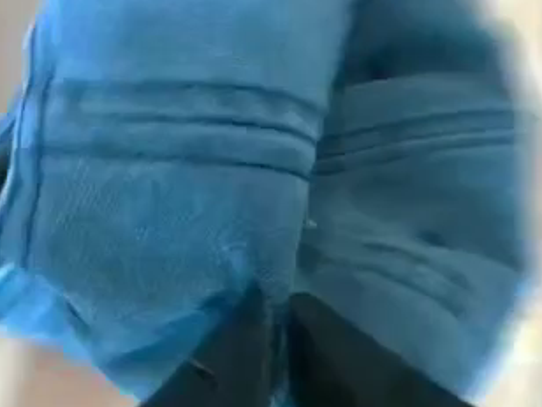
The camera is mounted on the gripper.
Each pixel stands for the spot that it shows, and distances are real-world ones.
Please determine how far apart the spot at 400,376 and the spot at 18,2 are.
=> 14.3 centimeters
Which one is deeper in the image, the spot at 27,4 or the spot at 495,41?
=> the spot at 27,4
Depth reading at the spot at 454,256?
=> 12.8 centimeters
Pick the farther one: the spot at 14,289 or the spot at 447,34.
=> the spot at 447,34
